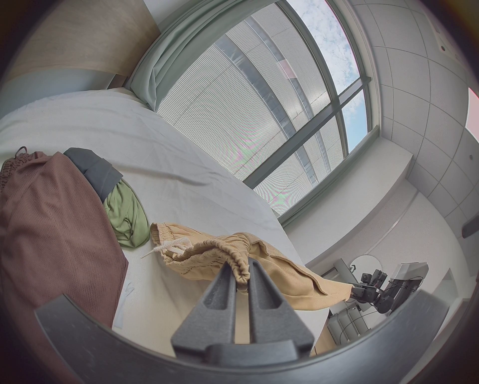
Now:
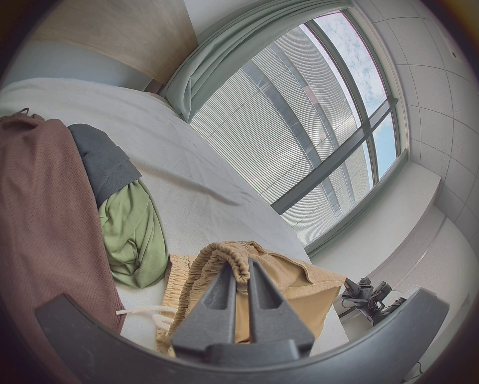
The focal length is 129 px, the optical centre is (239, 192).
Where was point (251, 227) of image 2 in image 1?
[217, 202]
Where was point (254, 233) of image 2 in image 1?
[220, 207]
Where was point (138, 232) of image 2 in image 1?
[129, 213]
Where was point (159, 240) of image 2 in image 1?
[142, 216]
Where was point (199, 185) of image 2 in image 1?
[168, 173]
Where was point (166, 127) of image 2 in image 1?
[134, 123]
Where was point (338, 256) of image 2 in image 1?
[311, 224]
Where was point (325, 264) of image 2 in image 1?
[299, 231]
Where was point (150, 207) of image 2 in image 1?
[133, 197]
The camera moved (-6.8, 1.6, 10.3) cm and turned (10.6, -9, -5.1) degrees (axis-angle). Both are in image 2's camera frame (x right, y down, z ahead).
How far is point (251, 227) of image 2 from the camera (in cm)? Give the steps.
Same point in image 1: (217, 202)
Lens distortion: small
With the camera's turn undone = (217, 202) rotated by (-10.6, 9, 5.1) degrees = (235, 225)
Parallax in x = 235 - 251 = -16 px
Pixels from centre = 235 - 239 = -4 px
Depth = (focal length × move right - pixels from centre × move ahead) / parallax = (129 × (-6.8) - (-4) × 10.3) / (-16) = (-877.2 - (-41.2)) / (-16) = -836 / (-16) = 52.2 cm
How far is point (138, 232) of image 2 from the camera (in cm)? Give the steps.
Same point in image 1: (129, 213)
Lens distortion: too large to triangulate
Depth by eye ≈ 13.0 cm
